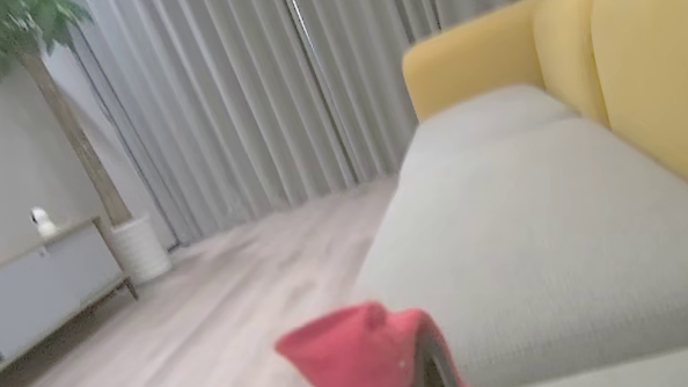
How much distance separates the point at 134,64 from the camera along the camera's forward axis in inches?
160.95

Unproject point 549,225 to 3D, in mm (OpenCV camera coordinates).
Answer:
(285, 42, 779)

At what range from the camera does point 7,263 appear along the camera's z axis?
2.51 meters

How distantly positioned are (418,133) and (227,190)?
6.906ft

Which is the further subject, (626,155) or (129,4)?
(129,4)

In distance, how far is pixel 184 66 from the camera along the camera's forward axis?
158.43 inches

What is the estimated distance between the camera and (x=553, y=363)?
1.805 ft

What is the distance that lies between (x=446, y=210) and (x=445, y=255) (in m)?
0.24

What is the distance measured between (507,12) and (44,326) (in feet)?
8.25

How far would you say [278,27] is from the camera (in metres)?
3.84

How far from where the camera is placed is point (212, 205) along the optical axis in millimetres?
4251

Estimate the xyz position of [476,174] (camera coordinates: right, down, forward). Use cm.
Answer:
(28.4, -4.0, 123.2)

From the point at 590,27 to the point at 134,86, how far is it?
3.31 m

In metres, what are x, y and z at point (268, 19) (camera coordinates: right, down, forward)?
(-0.456, -1.050, 3.846)

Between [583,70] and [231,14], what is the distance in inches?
108.50

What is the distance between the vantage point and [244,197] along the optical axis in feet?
13.73

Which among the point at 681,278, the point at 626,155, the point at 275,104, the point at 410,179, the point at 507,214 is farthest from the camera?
the point at 275,104

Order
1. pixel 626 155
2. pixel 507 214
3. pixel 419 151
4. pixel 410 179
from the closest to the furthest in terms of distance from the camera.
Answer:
pixel 507 214
pixel 626 155
pixel 410 179
pixel 419 151

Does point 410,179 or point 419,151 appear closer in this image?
point 410,179

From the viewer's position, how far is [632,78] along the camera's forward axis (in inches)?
44.59

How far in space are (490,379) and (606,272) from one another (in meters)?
0.18

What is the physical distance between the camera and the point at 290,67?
3.89 metres

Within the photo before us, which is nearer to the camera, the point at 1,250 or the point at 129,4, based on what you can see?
the point at 1,250
